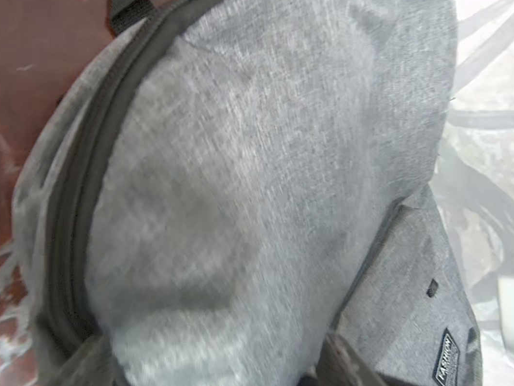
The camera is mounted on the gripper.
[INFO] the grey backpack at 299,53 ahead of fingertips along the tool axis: 7.4 centimetres
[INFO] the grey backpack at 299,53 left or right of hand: Right
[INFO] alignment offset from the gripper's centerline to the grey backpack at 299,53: 3.4 centimetres right, 6.7 centimetres up
